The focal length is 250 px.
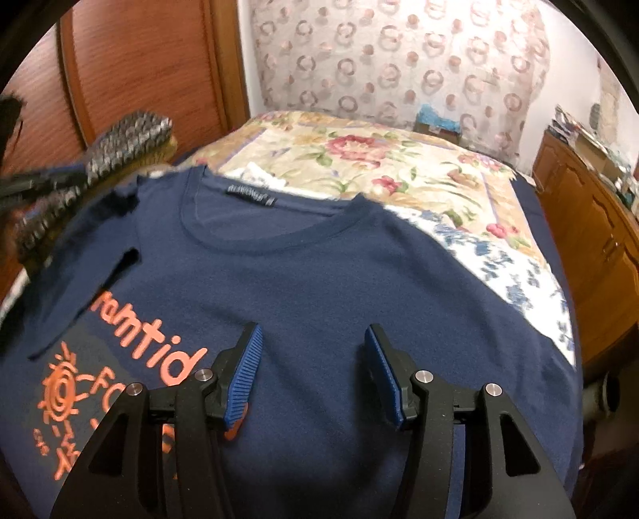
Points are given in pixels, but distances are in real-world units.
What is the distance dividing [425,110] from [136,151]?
182.7 centimetres

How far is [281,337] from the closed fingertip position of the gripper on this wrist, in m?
0.020

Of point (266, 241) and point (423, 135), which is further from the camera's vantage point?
point (423, 135)

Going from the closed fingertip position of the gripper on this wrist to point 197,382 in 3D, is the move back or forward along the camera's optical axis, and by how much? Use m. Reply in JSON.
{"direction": "back", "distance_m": 0.062}

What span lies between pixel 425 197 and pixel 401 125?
1269 millimetres

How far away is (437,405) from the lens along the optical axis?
60 millimetres

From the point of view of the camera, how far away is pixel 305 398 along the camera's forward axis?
0.369 feet

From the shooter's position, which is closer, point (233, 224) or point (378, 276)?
point (378, 276)

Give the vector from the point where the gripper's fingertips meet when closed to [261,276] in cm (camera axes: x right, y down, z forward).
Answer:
(-3.6, -2.9, 3.4)

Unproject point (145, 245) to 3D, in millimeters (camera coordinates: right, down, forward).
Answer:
(-152, -18, 187)

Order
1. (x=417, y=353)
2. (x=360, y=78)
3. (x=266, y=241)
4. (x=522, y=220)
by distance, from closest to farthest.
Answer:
(x=417, y=353) → (x=266, y=241) → (x=522, y=220) → (x=360, y=78)

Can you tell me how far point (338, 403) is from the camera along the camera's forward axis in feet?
0.362

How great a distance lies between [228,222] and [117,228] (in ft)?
0.447

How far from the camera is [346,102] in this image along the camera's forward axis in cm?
159.2

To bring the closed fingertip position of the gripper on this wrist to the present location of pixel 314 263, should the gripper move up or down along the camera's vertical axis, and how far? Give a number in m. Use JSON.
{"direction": "up", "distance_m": 0.038}

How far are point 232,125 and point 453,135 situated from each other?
1.371 m

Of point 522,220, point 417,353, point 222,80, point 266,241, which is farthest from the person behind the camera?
point 222,80

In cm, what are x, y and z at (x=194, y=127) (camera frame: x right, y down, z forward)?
(-54.2, -63.1, 91.3)

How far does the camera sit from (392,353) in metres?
0.090

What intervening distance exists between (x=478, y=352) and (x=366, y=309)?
3.06 inches

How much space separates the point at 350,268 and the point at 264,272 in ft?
0.191

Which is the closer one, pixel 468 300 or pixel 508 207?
pixel 468 300

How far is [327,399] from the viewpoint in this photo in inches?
4.40

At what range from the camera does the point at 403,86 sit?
4.378 ft

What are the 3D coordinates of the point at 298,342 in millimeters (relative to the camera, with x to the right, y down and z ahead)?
(-8, 43, 133)

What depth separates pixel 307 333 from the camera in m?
0.137

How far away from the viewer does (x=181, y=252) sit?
18.0 centimetres
